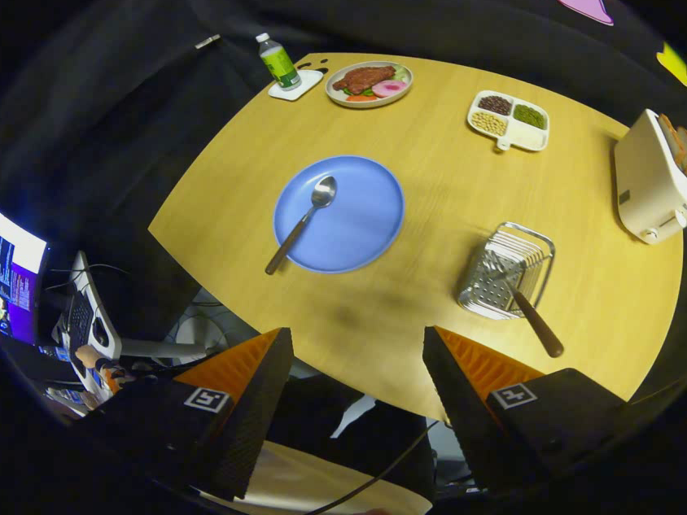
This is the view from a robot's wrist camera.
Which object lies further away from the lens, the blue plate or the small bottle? The small bottle
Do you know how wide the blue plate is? 0.20 meters
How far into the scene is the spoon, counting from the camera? 0.38 meters
